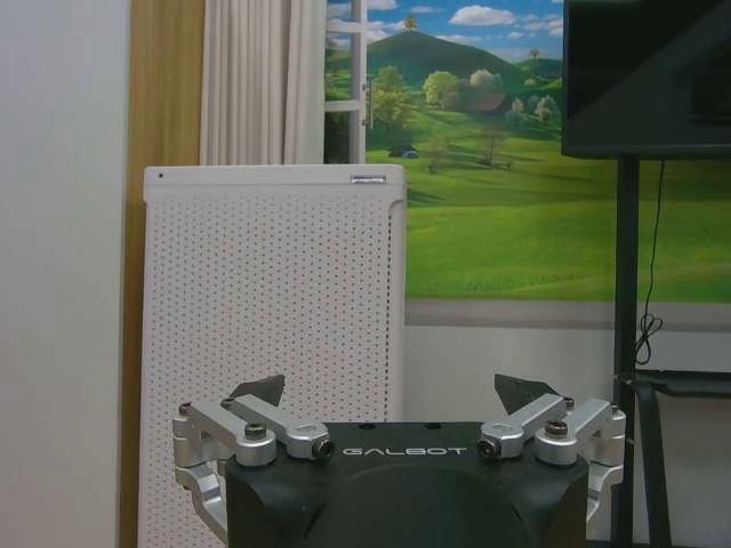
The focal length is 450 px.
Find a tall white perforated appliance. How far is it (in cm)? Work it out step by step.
Position in the image: (275, 262)
Edges: (143, 354), (401, 358)
Size in the image = √((401 - 143)² + (358 - 354)²) = 258 px
Real size ≈ 55.0 cm
Depth = focal length × real size / size in the image = 450 × 55.0 / 258 = 95.9 cm
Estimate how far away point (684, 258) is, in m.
1.305
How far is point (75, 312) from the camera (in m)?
1.025
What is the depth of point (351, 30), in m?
1.447
